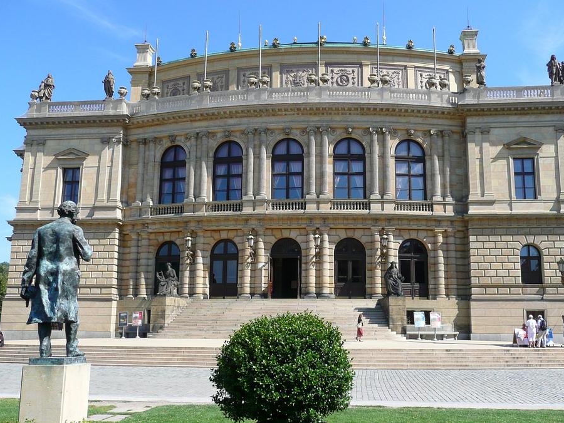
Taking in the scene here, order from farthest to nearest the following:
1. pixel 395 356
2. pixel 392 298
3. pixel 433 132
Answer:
pixel 433 132
pixel 392 298
pixel 395 356

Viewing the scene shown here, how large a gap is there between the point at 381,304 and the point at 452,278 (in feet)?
20.0

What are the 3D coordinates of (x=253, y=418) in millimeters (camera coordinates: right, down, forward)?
(-469, 3419, 9569)

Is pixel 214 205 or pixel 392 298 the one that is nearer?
pixel 392 298

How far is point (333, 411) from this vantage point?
31.5 ft

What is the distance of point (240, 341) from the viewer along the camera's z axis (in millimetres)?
9816

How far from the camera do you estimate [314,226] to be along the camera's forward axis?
37283 millimetres

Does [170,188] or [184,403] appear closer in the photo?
[184,403]

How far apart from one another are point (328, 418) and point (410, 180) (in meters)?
28.6

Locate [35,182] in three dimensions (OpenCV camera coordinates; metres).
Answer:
(-17.36, -2.08, 41.62)

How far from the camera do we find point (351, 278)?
37.5m

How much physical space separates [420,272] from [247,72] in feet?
66.0

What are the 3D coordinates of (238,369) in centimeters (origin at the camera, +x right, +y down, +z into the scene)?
(-71, 259, 951)

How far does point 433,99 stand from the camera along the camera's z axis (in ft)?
126

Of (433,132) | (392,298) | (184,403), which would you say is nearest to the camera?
(184,403)

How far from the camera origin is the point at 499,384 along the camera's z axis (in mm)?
17777

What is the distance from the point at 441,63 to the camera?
44502mm

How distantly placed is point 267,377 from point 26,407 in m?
3.88

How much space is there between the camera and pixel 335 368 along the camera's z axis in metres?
9.61

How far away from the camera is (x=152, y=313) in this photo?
3448 cm

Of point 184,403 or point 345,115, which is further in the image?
point 345,115

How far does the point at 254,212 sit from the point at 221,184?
12.2ft

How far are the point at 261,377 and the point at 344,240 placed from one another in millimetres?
28747
